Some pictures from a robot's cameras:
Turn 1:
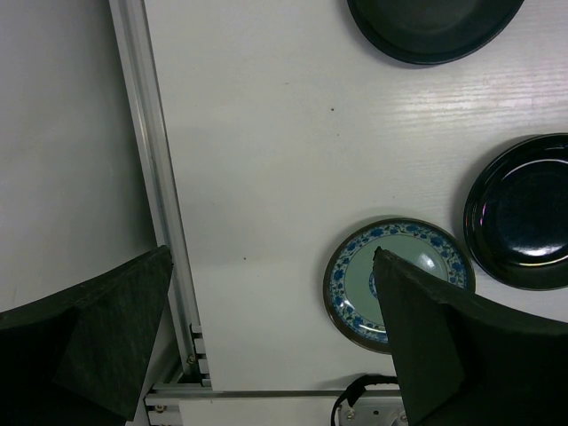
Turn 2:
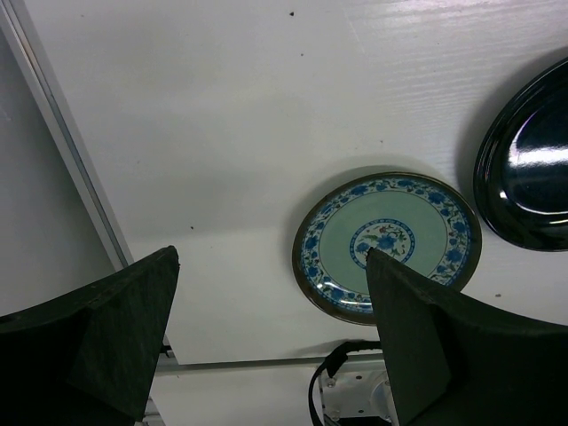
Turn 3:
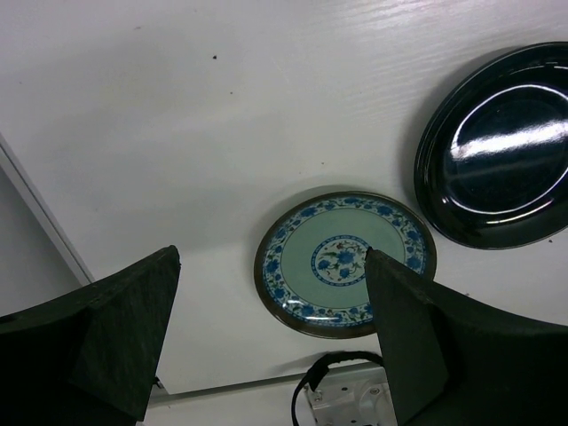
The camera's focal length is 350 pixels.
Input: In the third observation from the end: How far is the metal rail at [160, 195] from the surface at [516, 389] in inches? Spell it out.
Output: Sixteen inches
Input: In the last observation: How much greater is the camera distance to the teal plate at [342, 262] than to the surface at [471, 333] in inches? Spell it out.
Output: Nine inches
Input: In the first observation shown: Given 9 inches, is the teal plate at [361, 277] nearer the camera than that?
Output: No
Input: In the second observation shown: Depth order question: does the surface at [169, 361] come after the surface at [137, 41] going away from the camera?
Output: Yes
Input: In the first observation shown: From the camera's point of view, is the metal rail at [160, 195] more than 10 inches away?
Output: Yes
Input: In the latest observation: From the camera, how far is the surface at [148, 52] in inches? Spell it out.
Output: Nine inches
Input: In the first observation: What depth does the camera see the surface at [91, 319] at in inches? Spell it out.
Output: Three inches
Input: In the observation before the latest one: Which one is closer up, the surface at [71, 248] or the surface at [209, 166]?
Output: The surface at [209, 166]
